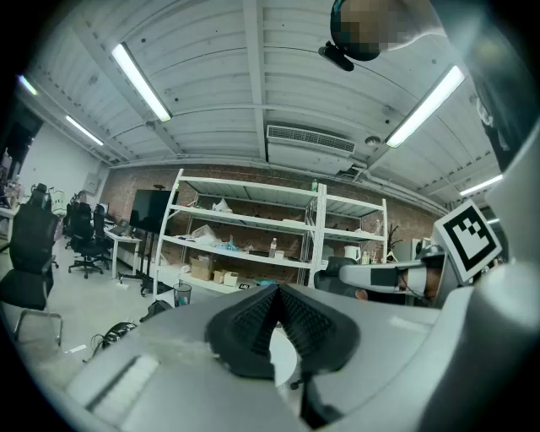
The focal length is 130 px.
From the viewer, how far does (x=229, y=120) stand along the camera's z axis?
155.4 centimetres

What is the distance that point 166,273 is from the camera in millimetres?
1217

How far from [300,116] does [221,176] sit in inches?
62.69

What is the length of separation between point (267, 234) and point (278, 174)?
41.10 inches

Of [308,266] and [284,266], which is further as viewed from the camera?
[284,266]

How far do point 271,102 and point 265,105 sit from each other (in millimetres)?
182

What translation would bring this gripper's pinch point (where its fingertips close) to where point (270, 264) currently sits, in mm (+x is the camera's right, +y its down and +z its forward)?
(-46, 640, 1729)

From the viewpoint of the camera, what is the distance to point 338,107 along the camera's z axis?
3.652 ft

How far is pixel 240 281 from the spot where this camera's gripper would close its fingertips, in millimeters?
1653

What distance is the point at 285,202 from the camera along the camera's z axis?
1.928m

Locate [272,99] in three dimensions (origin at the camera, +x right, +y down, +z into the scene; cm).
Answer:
(-1.0, -142.7, 119.8)

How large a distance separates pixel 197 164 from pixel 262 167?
4.314 ft

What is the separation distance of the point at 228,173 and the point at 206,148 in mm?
836

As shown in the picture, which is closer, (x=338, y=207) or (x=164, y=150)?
(x=338, y=207)

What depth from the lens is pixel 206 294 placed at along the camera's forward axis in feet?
5.455

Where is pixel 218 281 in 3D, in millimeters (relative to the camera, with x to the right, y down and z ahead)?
(-613, 717, 1292)

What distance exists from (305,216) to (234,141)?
70.22 inches

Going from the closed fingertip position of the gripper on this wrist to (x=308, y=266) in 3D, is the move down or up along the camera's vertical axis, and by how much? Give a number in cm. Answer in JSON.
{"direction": "down", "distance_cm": 44.5}

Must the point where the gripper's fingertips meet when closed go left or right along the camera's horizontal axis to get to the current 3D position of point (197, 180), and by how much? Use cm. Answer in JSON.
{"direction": "left", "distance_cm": 98.8}

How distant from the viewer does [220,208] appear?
5.180 feet

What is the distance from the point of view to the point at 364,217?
6.502 feet

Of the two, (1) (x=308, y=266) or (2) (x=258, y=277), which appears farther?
(2) (x=258, y=277)

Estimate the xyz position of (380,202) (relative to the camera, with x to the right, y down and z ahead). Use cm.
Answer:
(214.8, -30.9, 207.3)

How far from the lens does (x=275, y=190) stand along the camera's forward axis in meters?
1.514

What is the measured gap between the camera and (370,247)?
6.121 feet
